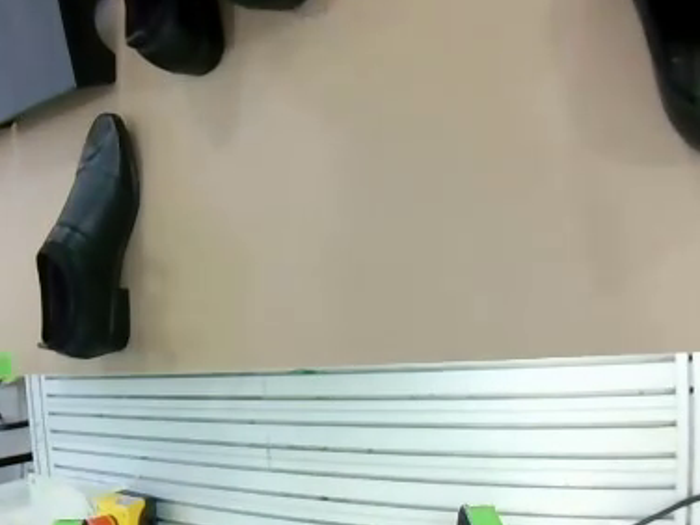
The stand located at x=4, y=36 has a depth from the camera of 728 millimetres.
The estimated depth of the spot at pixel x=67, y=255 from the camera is 650 millimetres.
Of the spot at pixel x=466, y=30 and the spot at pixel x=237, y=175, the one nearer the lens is the spot at pixel x=466, y=30.
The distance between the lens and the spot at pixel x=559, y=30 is 496 millimetres.
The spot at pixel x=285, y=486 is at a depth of 785 millimetres.
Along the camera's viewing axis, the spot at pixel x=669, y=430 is 571 millimetres out.
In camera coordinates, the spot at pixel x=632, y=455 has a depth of 587 millimetres.
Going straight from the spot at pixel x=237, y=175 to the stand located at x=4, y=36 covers 375 millimetres.
